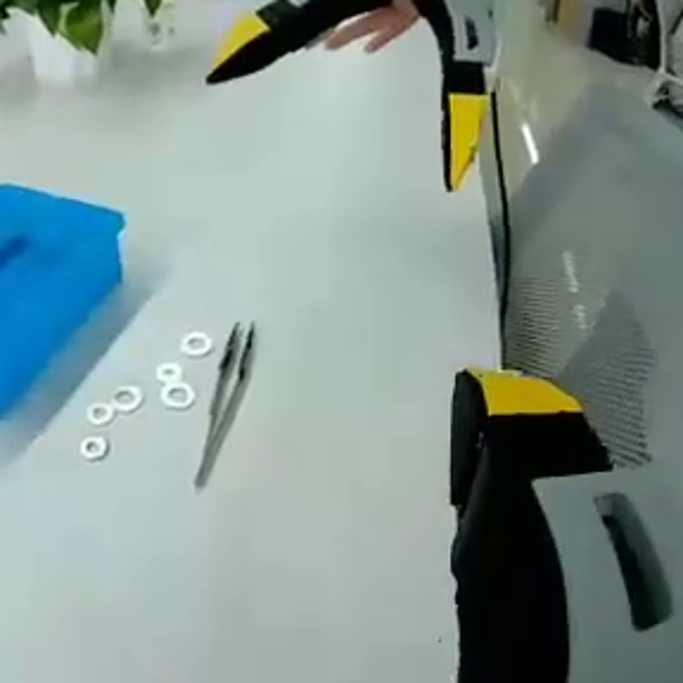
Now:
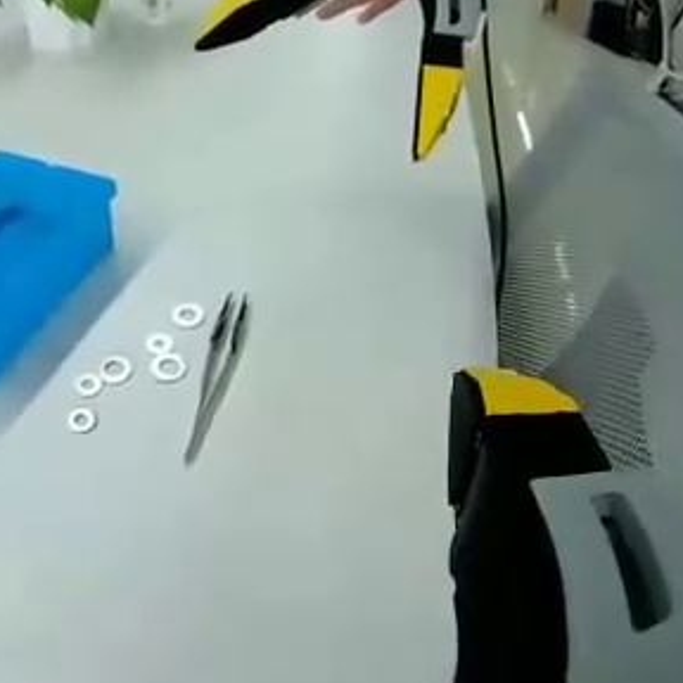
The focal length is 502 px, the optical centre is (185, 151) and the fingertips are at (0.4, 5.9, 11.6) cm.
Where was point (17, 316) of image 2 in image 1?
[27, 346]
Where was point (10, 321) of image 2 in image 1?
[20, 351]
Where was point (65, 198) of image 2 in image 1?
[72, 229]
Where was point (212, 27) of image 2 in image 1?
[222, 60]
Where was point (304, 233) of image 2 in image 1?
[310, 262]
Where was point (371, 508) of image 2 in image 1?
[375, 528]
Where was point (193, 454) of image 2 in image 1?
[203, 479]
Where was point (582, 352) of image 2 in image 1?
[585, 365]
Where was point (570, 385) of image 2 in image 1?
[573, 389]
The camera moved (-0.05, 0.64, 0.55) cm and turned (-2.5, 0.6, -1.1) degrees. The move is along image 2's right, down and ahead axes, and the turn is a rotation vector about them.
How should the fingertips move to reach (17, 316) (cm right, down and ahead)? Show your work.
In image 1: (27, 346)
Lens distortion: too large to triangulate
Depth by eye ≈ 26.3 cm
Right of the camera ≈ -9.6 cm
Down from the camera ≈ 9.4 cm
Offset = (right, down, depth) - fingertips = (-9.6, 9.4, 26.3) - (0.4, 5.9, 11.6) = (-10.0, 3.5, 14.7) cm
Would the fingertips close on that exact spot? no
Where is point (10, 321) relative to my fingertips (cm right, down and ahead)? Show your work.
In image 1: (20, 351)
Lens distortion: too large to triangulate
Depth by eye ≈ 25.8 cm
Right of the camera ≈ -9.8 cm
Down from the camera ≈ 9.6 cm
Offset = (right, down, depth) - fingertips = (-9.8, 9.6, 25.8) - (0.4, 5.9, 11.6) = (-10.2, 3.7, 14.2) cm
Would the fingertips close on that exact spot? no
